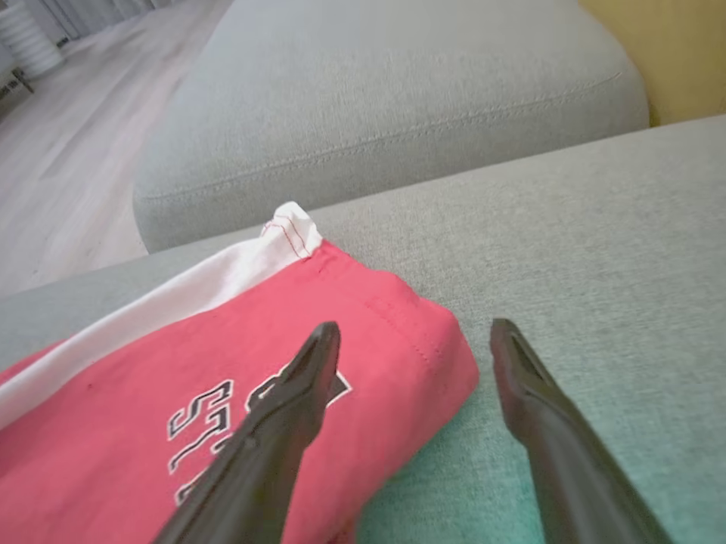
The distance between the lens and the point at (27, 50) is 243.7 cm.
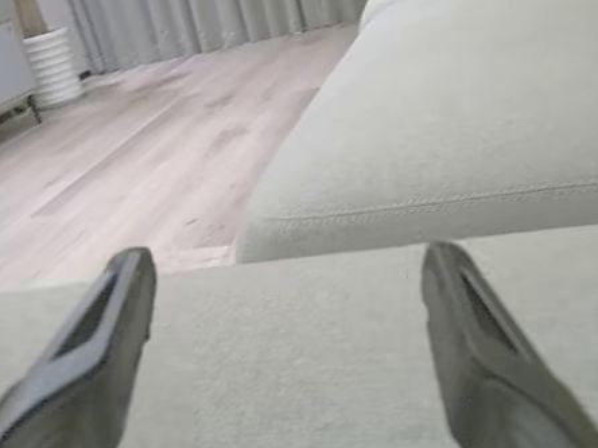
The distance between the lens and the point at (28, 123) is 310.9 cm.
